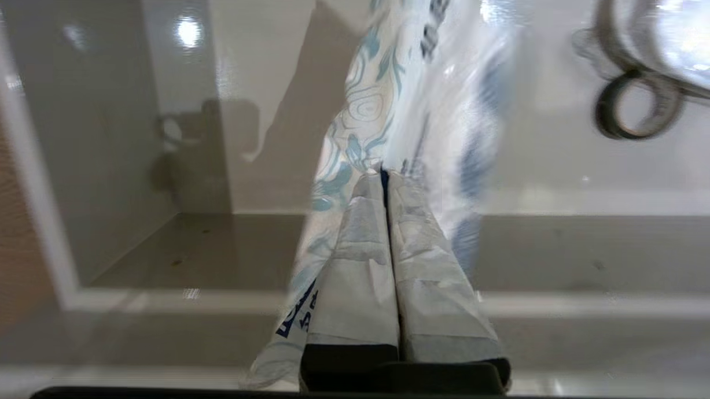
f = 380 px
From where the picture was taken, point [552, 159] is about 36.7 cm away.
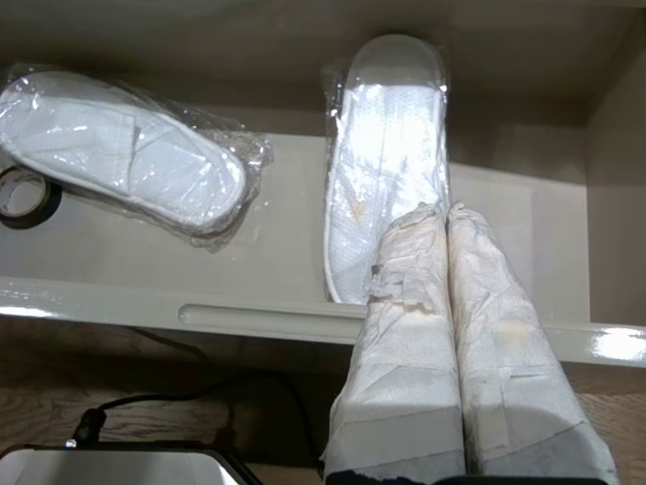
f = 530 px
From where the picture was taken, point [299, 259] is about 49.3 cm away.
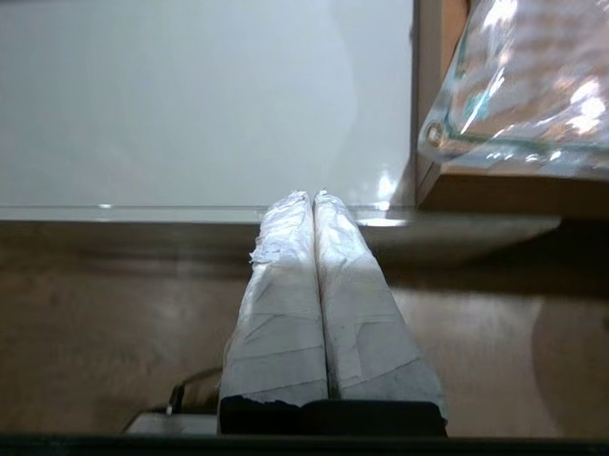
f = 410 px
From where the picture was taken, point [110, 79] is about 55.7 cm away.
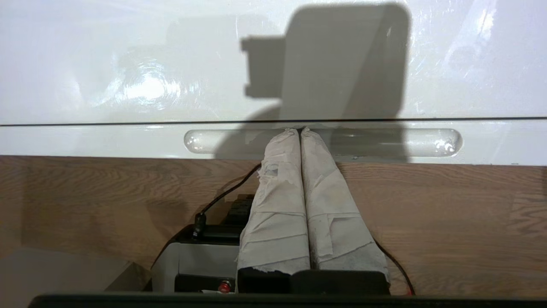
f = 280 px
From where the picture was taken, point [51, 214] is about 109.9 cm away.
